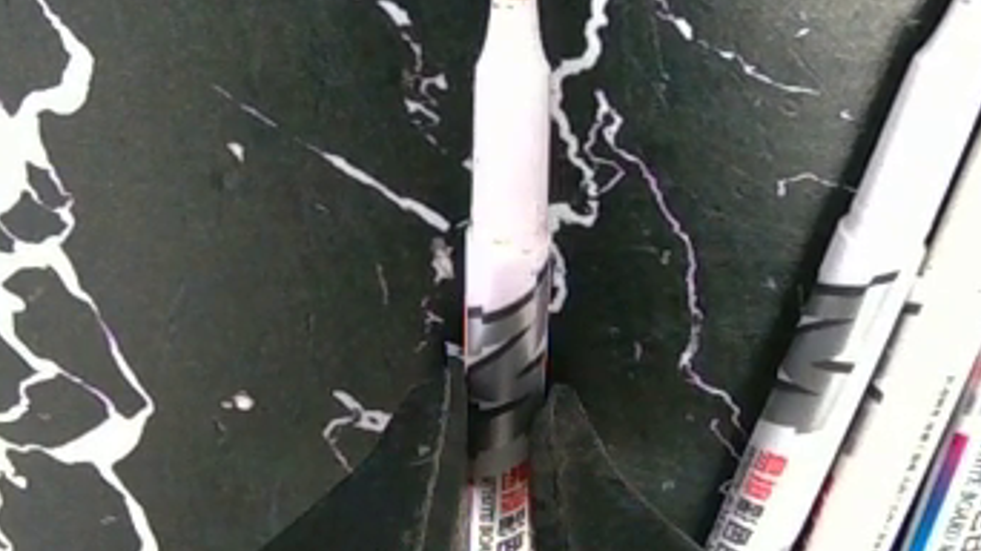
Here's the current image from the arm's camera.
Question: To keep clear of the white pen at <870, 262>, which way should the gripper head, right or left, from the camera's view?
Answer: left

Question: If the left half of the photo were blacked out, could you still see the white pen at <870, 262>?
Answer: yes

